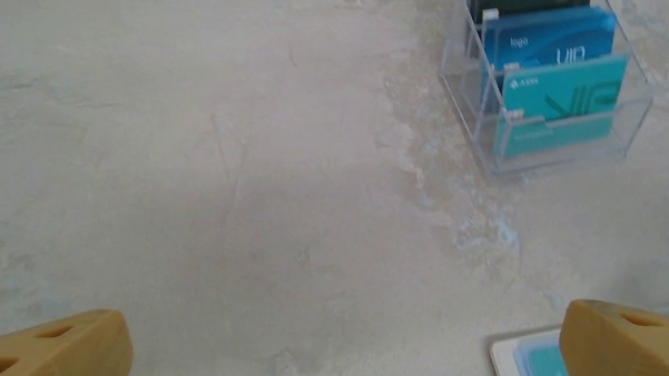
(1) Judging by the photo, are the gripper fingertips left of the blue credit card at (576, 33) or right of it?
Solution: Left
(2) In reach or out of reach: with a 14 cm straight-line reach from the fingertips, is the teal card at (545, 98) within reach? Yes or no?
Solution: No
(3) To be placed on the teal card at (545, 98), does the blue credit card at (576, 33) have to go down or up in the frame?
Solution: Down
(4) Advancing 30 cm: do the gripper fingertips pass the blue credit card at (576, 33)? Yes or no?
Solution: Yes
